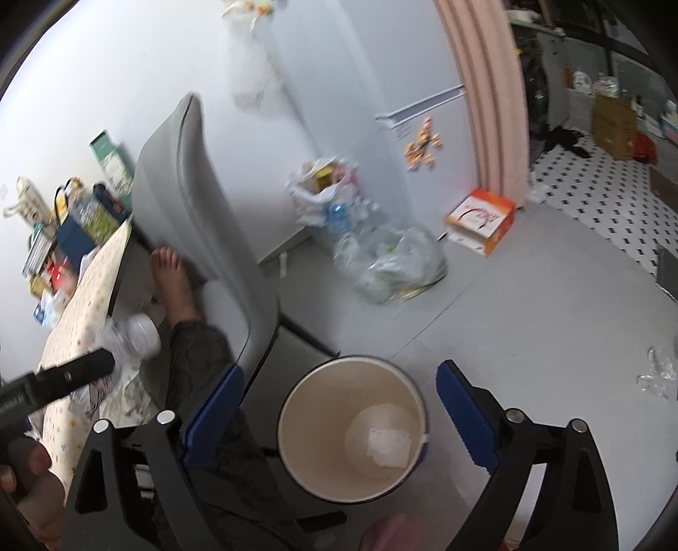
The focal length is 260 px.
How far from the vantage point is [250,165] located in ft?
3.242

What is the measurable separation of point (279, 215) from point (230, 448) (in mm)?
1090

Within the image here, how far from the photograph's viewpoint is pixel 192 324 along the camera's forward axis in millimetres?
488

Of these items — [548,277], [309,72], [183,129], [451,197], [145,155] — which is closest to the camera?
[183,129]

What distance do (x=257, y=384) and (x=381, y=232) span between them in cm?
74.4

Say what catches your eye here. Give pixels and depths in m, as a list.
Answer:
- white mask (387, 441): 0.485 m
- fridge (402, 76): 0.546 m

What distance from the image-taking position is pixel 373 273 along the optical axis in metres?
0.863

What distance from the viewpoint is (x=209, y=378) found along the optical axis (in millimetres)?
382

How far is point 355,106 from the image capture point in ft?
2.158

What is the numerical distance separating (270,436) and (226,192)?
0.990 meters

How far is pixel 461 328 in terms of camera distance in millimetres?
786

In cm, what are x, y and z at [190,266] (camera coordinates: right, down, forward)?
(-43.1, -7.1, 66.9)

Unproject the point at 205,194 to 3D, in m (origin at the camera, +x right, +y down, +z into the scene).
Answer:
(-0.213, -0.154, 0.356)

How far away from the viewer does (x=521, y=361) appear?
0.638 meters

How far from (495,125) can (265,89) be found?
36.06 inches

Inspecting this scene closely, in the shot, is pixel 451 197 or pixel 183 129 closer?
pixel 183 129

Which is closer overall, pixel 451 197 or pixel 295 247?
pixel 451 197

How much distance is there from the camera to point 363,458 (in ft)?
1.604
